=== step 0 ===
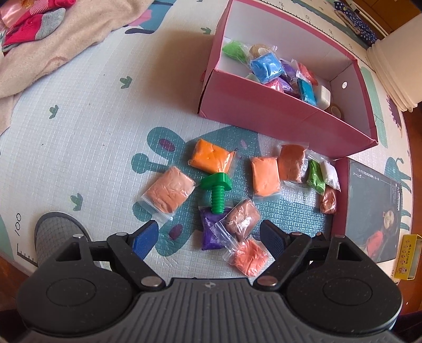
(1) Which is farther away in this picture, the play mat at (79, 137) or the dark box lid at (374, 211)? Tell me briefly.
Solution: The farther one is the dark box lid.
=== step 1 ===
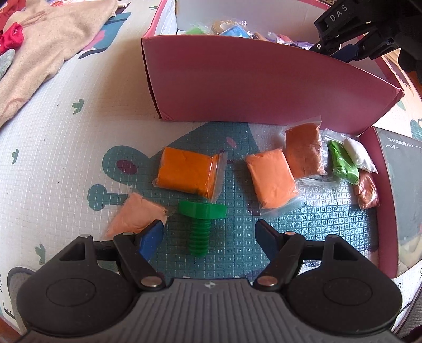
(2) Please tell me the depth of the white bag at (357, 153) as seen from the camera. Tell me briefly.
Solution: Approximately 17.6cm.
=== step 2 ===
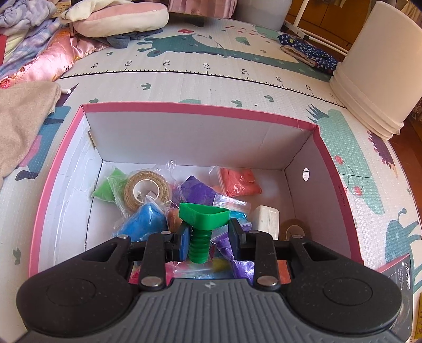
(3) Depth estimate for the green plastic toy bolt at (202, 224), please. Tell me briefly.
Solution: Around 13.0cm.
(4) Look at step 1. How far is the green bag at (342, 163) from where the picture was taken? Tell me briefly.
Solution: About 18.0cm.
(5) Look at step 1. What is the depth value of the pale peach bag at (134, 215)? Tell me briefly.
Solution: 16.2cm from the camera.
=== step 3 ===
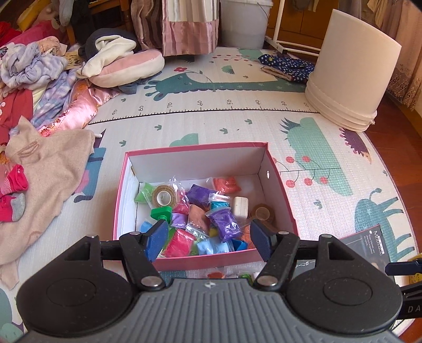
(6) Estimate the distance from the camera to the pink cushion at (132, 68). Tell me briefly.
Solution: Somewhere near 60.8cm.
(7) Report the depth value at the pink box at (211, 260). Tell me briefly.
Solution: 27.3cm, roughly.
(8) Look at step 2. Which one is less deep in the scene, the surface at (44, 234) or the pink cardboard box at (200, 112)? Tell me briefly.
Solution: Pretty sure it's the surface at (44, 234).
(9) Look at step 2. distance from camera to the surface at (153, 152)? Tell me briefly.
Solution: It's roughly 24.5cm from the lens.
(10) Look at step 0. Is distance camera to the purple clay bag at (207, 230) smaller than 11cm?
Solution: No.
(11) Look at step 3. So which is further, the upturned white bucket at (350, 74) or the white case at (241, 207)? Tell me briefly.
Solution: Farther: the upturned white bucket
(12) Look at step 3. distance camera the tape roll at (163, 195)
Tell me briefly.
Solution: Estimated at 37.2cm.
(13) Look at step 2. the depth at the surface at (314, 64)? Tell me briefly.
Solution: Close to 57.9cm.
